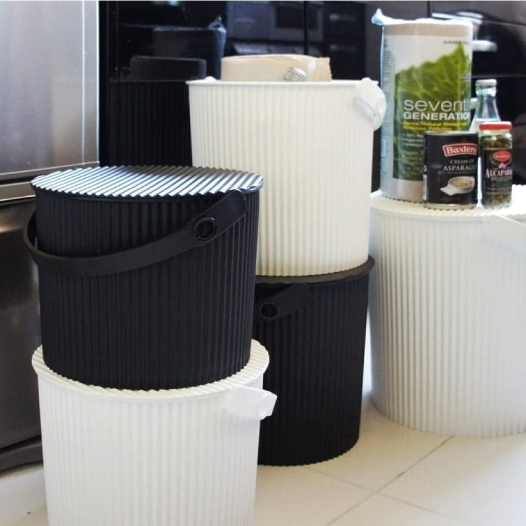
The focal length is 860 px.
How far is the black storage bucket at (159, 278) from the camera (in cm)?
101.7
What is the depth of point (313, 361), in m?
1.351
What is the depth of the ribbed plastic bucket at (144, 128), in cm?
147.3
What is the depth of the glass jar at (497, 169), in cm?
141.6
